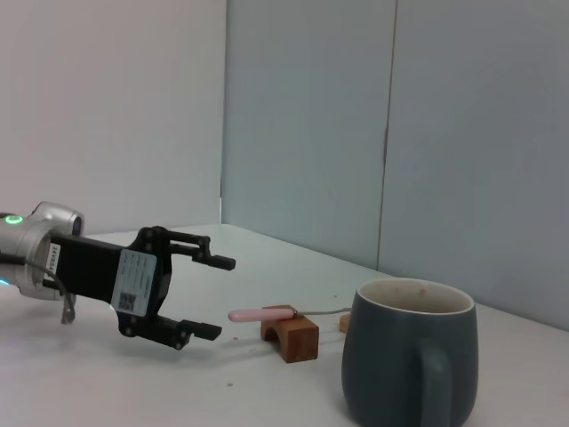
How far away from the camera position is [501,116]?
1.949 ft

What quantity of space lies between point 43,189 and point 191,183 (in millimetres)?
252

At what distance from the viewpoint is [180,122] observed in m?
0.95

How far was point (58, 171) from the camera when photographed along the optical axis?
2.761ft

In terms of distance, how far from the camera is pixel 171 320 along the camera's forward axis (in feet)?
1.44

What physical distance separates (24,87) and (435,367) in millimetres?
721

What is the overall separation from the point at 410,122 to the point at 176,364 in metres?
0.42

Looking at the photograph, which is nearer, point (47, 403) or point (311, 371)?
point (47, 403)

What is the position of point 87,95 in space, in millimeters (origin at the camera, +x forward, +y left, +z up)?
(844, 315, 185)

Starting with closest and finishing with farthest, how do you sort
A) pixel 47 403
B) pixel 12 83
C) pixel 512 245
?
pixel 47 403 → pixel 512 245 → pixel 12 83

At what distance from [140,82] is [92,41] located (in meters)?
0.10

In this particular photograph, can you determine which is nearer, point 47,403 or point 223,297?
point 47,403

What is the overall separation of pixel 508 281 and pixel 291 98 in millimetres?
434

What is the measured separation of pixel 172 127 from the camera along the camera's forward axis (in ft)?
3.09

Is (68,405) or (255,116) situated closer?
(68,405)

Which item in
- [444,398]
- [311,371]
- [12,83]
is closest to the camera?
[444,398]

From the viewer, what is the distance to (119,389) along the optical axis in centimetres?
40.0

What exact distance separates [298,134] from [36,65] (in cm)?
39.8

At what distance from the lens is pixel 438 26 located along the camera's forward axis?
0.64 meters

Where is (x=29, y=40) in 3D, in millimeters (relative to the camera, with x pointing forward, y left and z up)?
(779, 374, 250)

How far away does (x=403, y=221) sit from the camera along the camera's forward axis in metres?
0.72

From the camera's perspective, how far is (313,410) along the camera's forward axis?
0.38 meters

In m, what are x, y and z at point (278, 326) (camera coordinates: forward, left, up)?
(0.465, 0.010, -0.096)
